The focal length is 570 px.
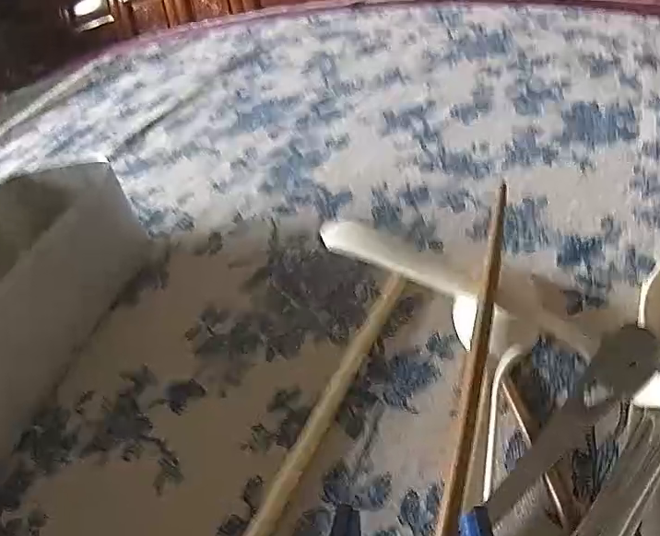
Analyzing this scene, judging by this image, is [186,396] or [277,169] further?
[277,169]

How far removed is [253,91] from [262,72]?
5.0cm

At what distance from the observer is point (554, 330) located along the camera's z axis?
0.577 feet

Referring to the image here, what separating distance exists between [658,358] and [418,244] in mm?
113

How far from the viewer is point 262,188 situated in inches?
12.22

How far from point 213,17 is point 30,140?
980 millimetres

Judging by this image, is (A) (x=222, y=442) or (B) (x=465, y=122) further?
(B) (x=465, y=122)

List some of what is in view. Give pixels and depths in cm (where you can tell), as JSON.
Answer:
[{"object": "dark wooden chopstick", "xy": [470, 427]}, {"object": "pale chopstick", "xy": [313, 437], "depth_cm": 17.4}]

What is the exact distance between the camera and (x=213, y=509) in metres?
0.162

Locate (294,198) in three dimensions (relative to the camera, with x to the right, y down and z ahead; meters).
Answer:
(-0.019, -0.036, 0.292)

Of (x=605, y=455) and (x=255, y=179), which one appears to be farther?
(x=255, y=179)

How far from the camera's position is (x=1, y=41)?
1.508 meters

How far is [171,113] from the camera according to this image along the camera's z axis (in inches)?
18.11

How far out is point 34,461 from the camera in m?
0.197

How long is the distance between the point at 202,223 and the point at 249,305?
0.082 meters

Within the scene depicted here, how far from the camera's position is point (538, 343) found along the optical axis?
0.181 m

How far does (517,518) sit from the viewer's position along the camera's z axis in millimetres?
136

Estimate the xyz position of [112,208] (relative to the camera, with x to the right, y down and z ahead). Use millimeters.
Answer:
(-103, -32, 258)
